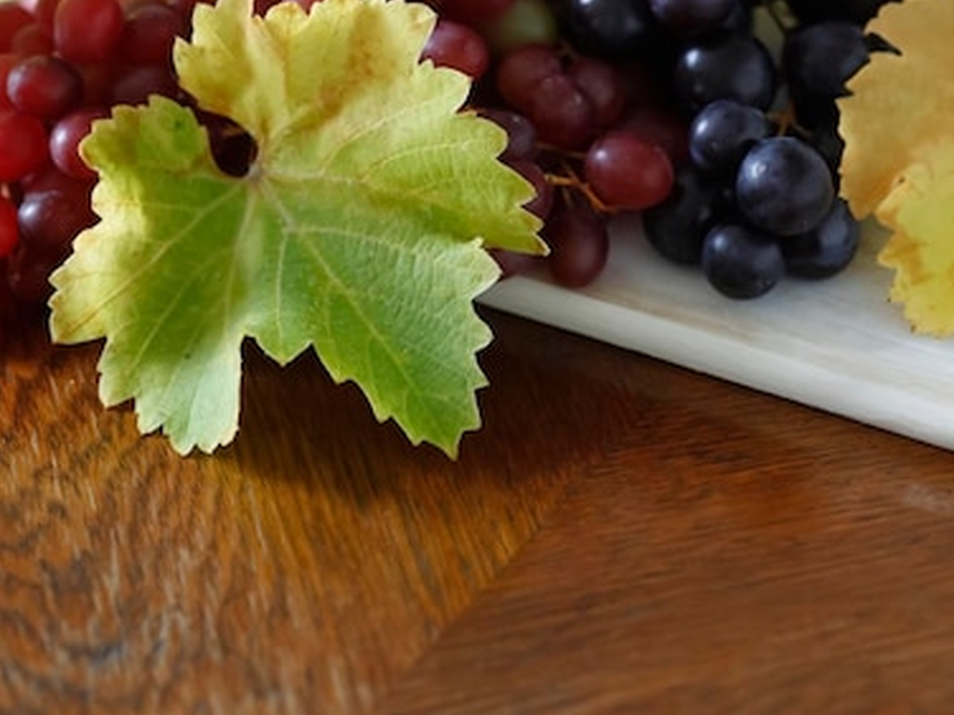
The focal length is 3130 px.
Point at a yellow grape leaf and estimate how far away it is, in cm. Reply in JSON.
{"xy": [295, 224], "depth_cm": 55.6}
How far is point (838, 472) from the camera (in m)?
0.55
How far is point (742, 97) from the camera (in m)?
0.57
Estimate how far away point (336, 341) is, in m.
0.55
